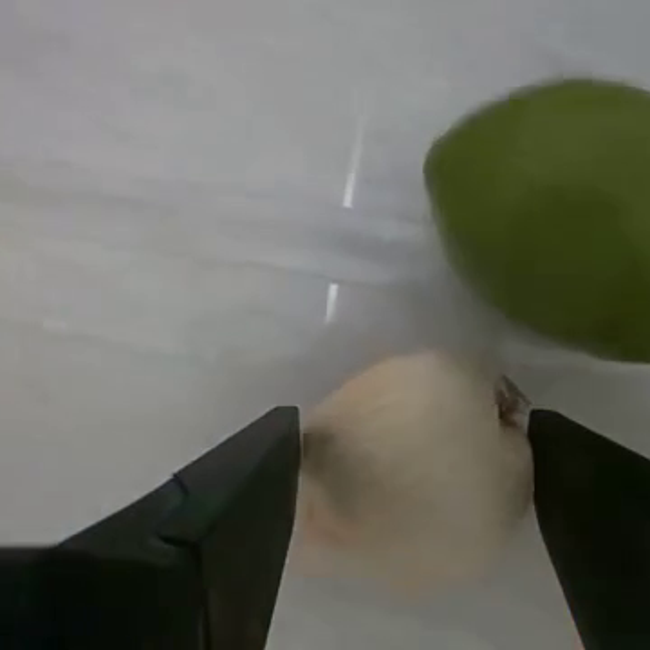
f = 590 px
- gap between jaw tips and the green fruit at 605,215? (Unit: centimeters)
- 4.9 cm
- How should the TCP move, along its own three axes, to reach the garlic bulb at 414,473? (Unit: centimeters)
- 0.1 cm left; 0.7 cm down; 0.5 cm back
